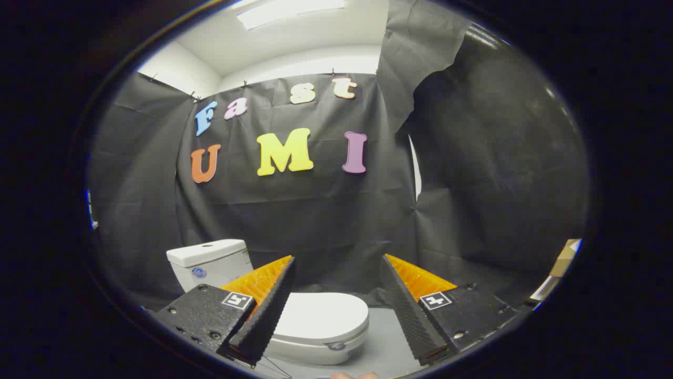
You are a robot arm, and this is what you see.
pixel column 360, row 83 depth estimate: 1148 mm.
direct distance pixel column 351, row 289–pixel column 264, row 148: 1361 mm.
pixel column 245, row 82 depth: 1063 mm.
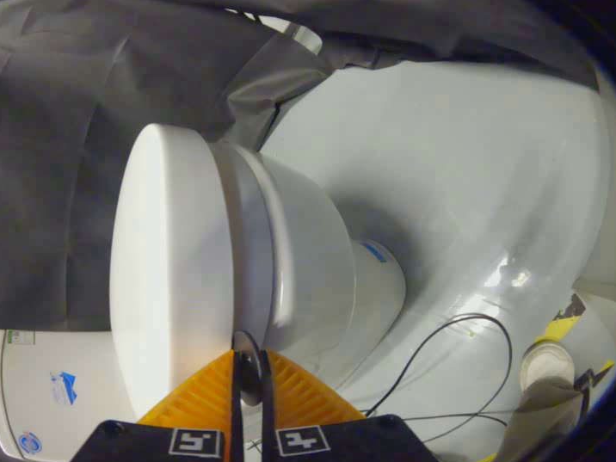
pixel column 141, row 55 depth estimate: 569 mm.
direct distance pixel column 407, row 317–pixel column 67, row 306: 1175 mm.
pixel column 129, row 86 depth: 630 mm.
